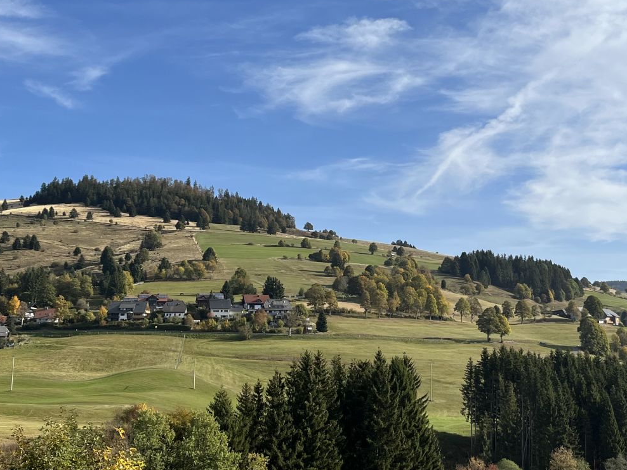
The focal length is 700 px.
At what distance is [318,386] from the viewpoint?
6356 cm

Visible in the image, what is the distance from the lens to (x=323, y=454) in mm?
60867

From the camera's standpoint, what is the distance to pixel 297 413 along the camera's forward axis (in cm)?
6218

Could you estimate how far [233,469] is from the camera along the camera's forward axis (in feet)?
168

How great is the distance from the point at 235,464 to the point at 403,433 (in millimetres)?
19875

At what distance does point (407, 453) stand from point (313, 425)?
1017 cm

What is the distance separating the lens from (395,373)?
6798cm

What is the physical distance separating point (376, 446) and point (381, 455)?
0.86 m

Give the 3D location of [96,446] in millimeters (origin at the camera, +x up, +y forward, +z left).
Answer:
(-10460, 36280, 10330)

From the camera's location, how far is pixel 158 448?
51.9 m

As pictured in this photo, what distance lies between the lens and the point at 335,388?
66428 mm

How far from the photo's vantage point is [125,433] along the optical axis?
62.5 m

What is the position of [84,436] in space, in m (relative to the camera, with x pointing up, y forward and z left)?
(-9.90, 36.23, 10.92)

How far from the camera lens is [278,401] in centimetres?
6209

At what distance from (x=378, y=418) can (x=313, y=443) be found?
22.5 feet

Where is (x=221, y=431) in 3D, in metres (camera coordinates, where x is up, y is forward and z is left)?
(-15.11, 55.07, 6.66)
